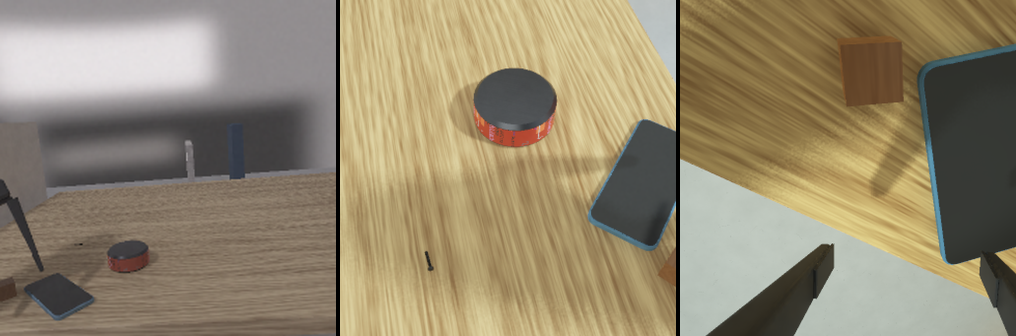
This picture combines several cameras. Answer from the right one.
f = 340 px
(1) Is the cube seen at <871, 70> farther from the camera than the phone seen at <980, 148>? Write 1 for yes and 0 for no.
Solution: 0
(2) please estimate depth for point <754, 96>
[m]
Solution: The estimated depth of point <754, 96> from the camera is 0.181m.
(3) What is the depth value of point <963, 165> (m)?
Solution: From the viewpoint of this photo, point <963, 165> is 0.196m away.
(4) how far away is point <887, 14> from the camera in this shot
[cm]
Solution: The z-distance from the camera to point <887, 14> is 16.6cm.
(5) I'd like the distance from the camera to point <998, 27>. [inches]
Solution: The distance between the lens and point <998, 27> is 6.7in.
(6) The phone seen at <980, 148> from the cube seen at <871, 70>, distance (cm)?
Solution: Measured in 3D, the distance from the phone seen at <980, 148> to the cube seen at <871, 70> is 8.5cm.
